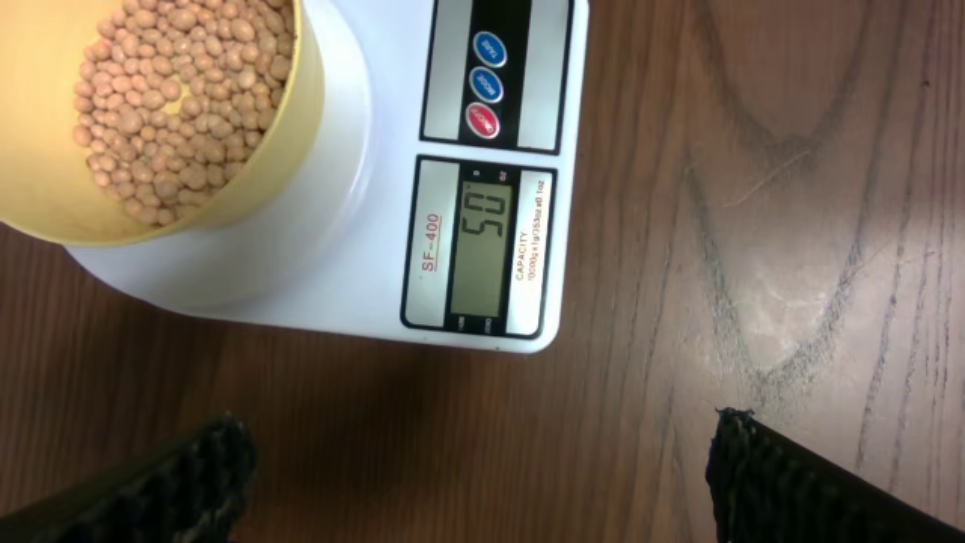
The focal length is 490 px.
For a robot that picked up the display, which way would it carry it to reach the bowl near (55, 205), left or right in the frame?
left
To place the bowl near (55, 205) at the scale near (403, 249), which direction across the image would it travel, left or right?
right
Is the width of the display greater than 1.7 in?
no
